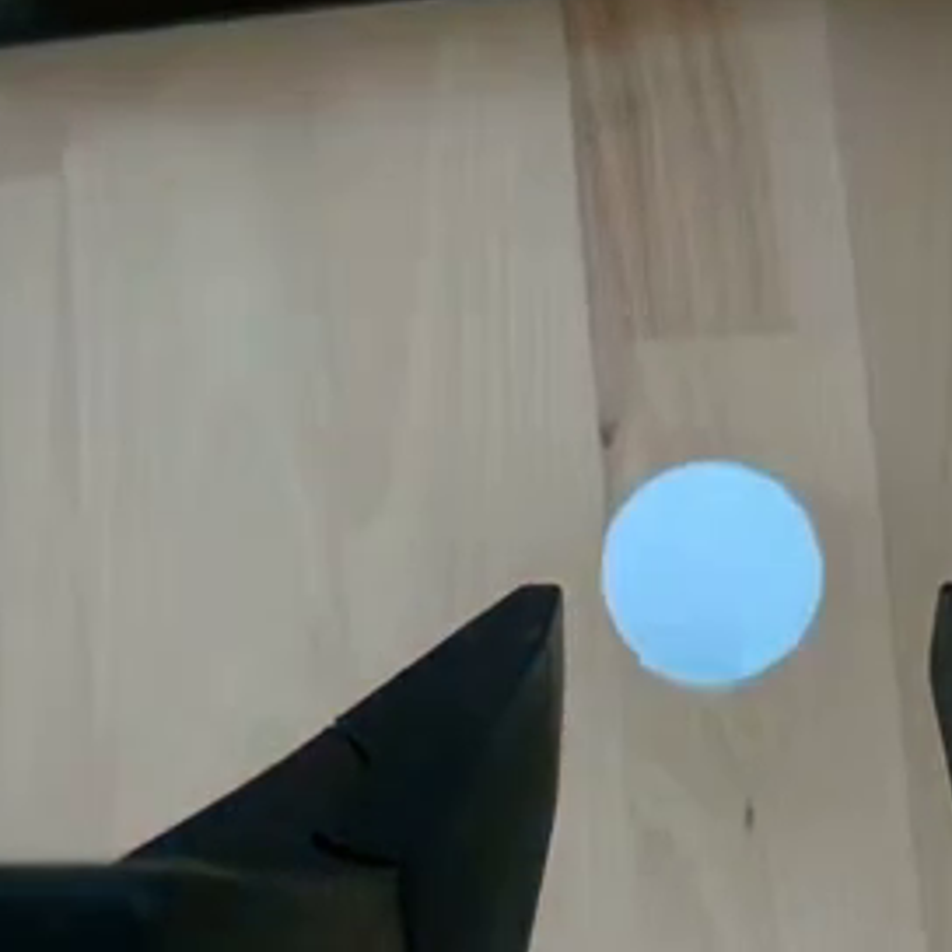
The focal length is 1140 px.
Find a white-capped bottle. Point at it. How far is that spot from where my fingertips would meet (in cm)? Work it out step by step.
Where the fingertips would meet: at (745, 651), depth ≈ 11.0 cm
White-capped bottle: at (719, 572), depth ≈ 13.5 cm
Forward = object depth − fingertip depth = 13.5 − 11.0 = 2.5 cm
Right of the fingertips ≈ -0.1 cm
Down from the fingertips ≈ -0.5 cm
Total distance = √(forward² + right² + down²) = √(2.5² + (-0.1)² + (-0.5)²) = 2.6 cm
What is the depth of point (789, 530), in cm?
13.5
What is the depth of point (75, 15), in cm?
20.5
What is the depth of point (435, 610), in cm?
19.9
